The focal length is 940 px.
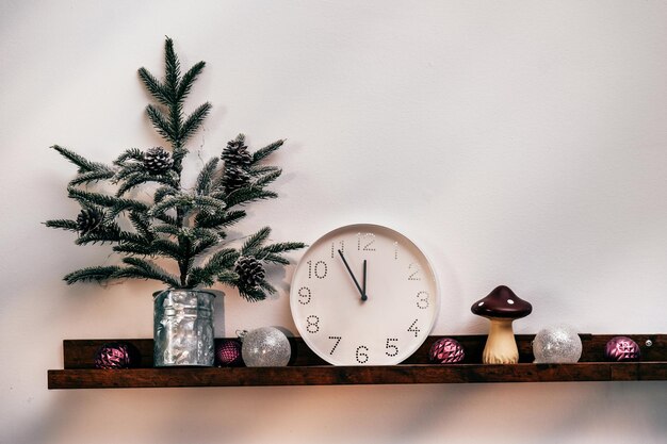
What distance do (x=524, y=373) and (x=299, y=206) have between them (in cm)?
58

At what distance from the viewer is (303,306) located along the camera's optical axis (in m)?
1.90

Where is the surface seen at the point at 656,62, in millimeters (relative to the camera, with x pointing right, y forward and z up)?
(689, 1991, 340)

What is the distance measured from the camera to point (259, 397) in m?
1.93

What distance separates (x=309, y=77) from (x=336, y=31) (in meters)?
0.12

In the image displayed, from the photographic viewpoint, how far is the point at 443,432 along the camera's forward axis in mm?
1906

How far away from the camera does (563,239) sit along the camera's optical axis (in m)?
1.95

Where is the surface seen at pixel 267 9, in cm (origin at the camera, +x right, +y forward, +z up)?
(-14, 203, 46)

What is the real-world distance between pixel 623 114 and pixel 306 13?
0.71m

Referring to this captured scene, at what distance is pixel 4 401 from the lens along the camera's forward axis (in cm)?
193

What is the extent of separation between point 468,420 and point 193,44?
98 cm

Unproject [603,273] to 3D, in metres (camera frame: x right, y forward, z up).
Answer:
(0.56, 1.94, -0.11)

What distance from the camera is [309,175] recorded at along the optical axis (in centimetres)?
198

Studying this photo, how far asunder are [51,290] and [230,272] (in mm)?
423

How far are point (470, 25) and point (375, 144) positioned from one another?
1.08ft

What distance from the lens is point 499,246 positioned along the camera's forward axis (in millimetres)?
1956

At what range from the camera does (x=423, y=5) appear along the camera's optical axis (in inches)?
79.4

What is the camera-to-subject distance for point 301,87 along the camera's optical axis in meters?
2.01
